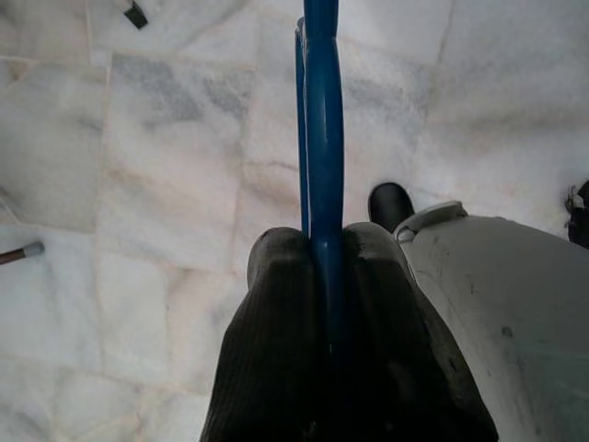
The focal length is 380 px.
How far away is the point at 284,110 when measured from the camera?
60.8 centimetres

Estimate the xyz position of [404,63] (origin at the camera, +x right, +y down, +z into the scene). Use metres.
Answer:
(0.165, -0.244, 0.571)

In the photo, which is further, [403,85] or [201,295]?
[201,295]

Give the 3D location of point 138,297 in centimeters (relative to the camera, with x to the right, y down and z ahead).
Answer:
(-30.3, 14.3, 70.7)

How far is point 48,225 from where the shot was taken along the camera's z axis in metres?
0.712

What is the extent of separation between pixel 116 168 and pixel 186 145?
142 millimetres

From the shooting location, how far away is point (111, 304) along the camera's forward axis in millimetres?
720

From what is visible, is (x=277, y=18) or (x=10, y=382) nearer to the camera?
(x=277, y=18)

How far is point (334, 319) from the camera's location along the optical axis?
0.072 metres

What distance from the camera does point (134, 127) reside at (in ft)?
2.138

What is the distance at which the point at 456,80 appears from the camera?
0.565m

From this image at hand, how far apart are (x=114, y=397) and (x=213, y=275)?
0.359 meters

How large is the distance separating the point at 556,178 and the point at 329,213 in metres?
0.624

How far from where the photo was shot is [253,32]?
0.595 m

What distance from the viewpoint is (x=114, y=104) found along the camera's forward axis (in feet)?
2.133

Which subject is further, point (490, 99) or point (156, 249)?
point (156, 249)

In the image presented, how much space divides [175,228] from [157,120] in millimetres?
192
